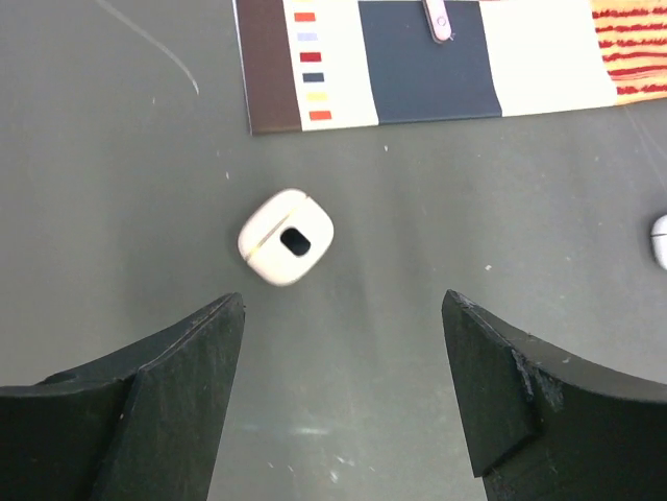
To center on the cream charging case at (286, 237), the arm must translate left.
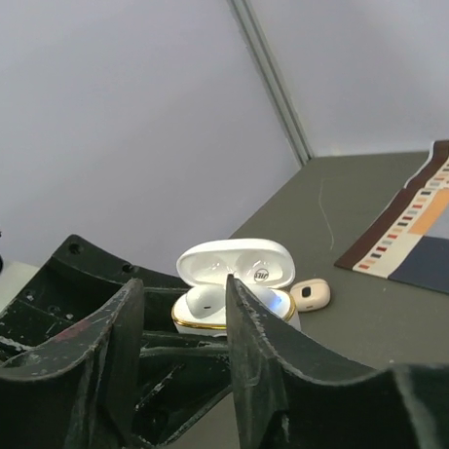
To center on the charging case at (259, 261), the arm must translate right.
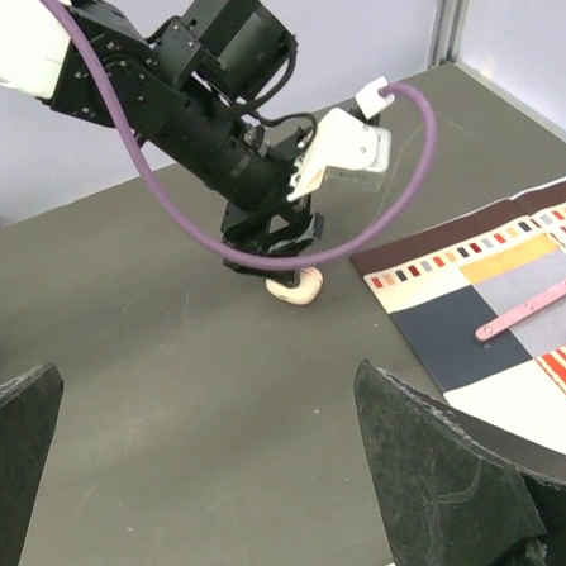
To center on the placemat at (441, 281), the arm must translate right.
